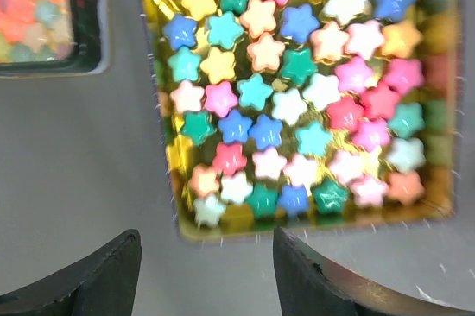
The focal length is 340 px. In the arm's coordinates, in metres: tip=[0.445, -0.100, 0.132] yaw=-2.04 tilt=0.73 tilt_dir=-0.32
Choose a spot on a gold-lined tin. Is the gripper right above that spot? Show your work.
Gold-lined tin: at (437, 20)
Going straight down, the gripper lands at: (225, 199)
Offset right in the picture ≈ 0.127 m
Offset up in the picture ≈ 0.113 m
Picture right, in the arm's axes = (cos(yaw), sin(yaw)) = (cos(-2.04), sin(-2.04)) = (-0.452, -0.892)
Picture up, in the arm's axes = (-sin(yaw), cos(yaw)) = (0.892, -0.452)
Move = offset right * picture right + offset up * picture up = 0.127 * (-0.452, -0.892) + 0.113 * (0.892, -0.452) = (0.043, -0.164) m
Goal = tip + move = (0.445, -0.100) + (0.043, -0.164) = (0.488, -0.264) m
Distance to move = sqrt(0.043^2 + (-0.164)^2) = 0.170 m
Lined up (within 0.02 m)? 0.170 >= 0.02, so no
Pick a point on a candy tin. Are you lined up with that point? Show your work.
Candy tin: at (308, 98)
Going straight down, the gripper lands at: (225, 199)
Offset right in the picture ≈ 0.056 m
Offset up in the picture ≈ 0.070 m
Picture right, in the arm's axes = (cos(yaw), sin(yaw)) = (cos(-2.04), sin(-2.04)) = (-0.452, -0.892)
Picture up, in the arm's axes = (-sin(yaw), cos(yaw)) = (0.892, -0.452)
Move = offset right * picture right + offset up * picture up = 0.056 * (-0.452, -0.892) + 0.070 * (0.892, -0.452) = (0.037, -0.082) m
Goal = tip + move = (0.445, -0.100) + (0.037, -0.082) = (0.482, -0.182) m
Distance to move = sqrt(0.037^2 + (-0.082)^2) = 0.090 m
Lined up (within 0.02 m)? 0.090 >= 0.02, so no
